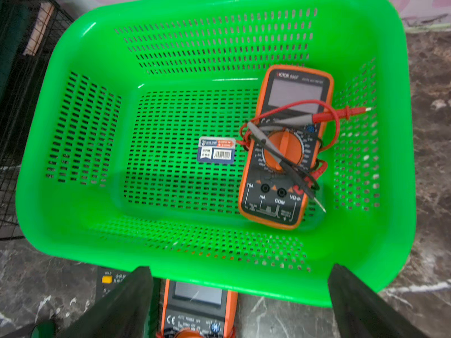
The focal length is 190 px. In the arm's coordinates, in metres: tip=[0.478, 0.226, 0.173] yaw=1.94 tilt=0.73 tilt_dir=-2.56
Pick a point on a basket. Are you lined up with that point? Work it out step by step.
Basket: at (67, 228)
Where the gripper would land if lowered straight down: (256, 252)
Error right in the image ≈ -0.207 m
Error up in the image ≈ 0.016 m
Image right, in the arm's axes = (cos(yaw), sin(yaw)) = (cos(1.94), sin(1.94)) = (-0.361, 0.933)
Image up, in the arm's axes = (-sin(yaw), cos(yaw)) = (-0.933, -0.361)
Move = error right · image right + error up · image up = -0.207 · (-0.361, 0.933) + 0.016 · (-0.933, -0.361) = (0.060, -0.199) m
Goal = tip + move = (0.478, 0.226) + (0.060, -0.199) = (0.538, 0.027) m
Length of the move = √(0.060² + (-0.199)²) = 0.208 m
Lined up (within 0.02 m)? 0.208 ≥ 0.02, so no
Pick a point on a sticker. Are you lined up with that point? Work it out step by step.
Sticker: at (216, 149)
Where the gripper would land if lowered straight down: (256, 252)
Error right in the image ≈ -0.060 m
Error up in the image ≈ 0.116 m
Image right, in the arm's axes = (cos(yaw), sin(yaw)) = (cos(1.94), sin(1.94)) = (-0.361, 0.933)
Image up, in the arm's axes = (-sin(yaw), cos(yaw)) = (-0.933, -0.361)
Move = error right · image right + error up · image up = -0.060 · (-0.361, 0.933) + 0.116 · (-0.933, -0.361) = (-0.087, -0.098) m
Goal = tip + move = (0.478, 0.226) + (-0.087, -0.098) = (0.391, 0.128) m
Length of the move = √((-0.087)² + (-0.098)²) = 0.131 m
Lined up (within 0.02 m)? 0.131 ≥ 0.02, so no
